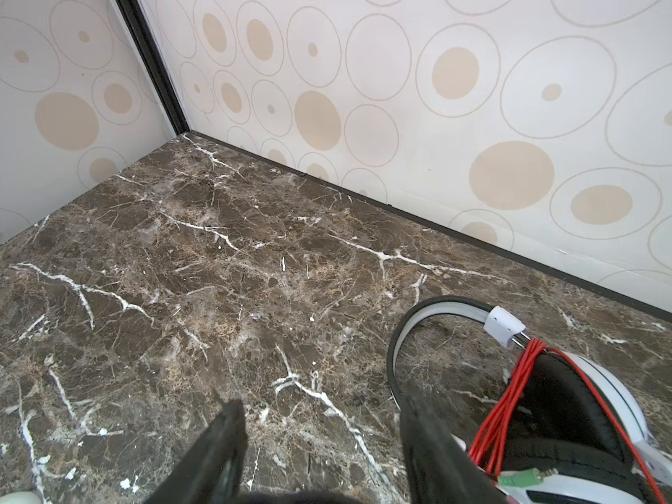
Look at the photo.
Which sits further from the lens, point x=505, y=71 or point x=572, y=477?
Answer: point x=505, y=71
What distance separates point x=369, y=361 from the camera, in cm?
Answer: 35.6
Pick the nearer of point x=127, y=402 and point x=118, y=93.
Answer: point x=127, y=402
